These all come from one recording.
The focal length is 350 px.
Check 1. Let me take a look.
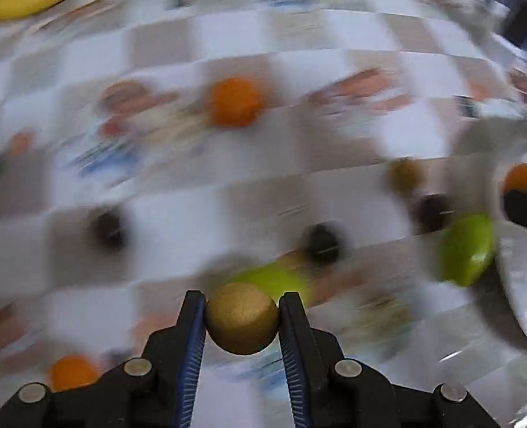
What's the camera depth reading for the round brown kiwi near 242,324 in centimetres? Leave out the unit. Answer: 10.6
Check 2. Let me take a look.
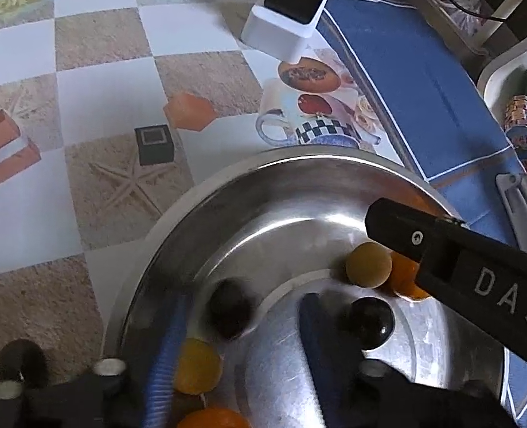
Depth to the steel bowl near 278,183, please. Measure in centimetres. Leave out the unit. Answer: 17.9
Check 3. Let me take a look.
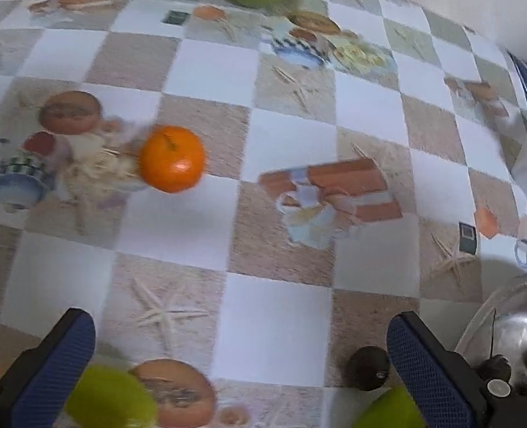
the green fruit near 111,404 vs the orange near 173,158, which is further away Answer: orange
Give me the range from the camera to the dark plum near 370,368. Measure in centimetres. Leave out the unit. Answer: 18.0
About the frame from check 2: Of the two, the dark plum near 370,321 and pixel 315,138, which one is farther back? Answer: pixel 315,138
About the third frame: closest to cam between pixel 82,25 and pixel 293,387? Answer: pixel 293,387
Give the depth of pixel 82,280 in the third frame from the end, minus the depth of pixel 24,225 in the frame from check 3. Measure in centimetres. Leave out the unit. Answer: 3.3
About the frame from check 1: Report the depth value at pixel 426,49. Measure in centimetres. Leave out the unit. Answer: 32.1
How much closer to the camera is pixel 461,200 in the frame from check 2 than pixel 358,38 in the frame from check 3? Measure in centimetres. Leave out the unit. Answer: 5.7
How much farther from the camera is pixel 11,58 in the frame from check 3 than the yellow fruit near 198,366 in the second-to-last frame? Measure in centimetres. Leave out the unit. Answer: 9.3
